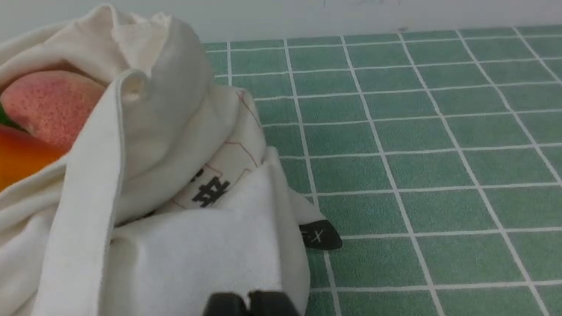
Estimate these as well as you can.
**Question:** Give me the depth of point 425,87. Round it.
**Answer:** 47 cm.

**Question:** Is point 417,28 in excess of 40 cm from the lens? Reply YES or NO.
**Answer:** YES.

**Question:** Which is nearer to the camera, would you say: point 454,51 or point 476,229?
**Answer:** Point 476,229.

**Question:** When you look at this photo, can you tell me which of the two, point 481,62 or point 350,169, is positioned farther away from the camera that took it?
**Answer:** Point 481,62.

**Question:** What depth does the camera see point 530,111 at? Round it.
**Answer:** 45 cm.

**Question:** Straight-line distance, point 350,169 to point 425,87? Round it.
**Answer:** 11 cm.

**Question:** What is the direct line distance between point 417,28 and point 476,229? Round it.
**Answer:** 23 cm.

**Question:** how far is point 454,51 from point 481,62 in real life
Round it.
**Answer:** 2 cm.

